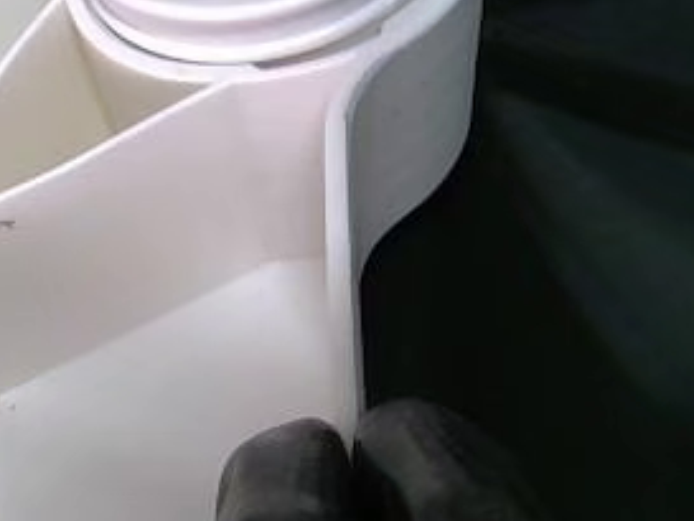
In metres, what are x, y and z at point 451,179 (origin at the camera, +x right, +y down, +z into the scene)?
(0.016, -0.012, 0.166)

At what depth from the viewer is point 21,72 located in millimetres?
172

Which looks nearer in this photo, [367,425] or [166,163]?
[367,425]

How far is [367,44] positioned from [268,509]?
0.076 m

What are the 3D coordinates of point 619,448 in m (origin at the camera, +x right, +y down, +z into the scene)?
(0.035, 0.025, 0.135)

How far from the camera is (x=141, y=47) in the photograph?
15.2 cm

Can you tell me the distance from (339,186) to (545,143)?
0.046 m

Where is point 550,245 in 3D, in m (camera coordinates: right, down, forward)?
(0.030, -0.002, 0.157)

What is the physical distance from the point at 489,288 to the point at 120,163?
0.182ft

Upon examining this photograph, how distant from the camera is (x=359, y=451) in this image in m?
0.087

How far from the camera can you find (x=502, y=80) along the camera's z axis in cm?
17.8

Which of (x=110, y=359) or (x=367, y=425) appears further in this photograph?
(x=110, y=359)

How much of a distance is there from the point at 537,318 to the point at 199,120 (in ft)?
0.179

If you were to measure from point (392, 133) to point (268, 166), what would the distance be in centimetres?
1.8

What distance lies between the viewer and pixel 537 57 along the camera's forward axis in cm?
18.1

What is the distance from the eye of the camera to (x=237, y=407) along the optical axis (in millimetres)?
151

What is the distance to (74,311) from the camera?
0.156 m

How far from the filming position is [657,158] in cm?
16.5

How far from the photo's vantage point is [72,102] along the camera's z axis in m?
0.177

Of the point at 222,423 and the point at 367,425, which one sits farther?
the point at 222,423

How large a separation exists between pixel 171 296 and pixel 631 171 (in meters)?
0.073
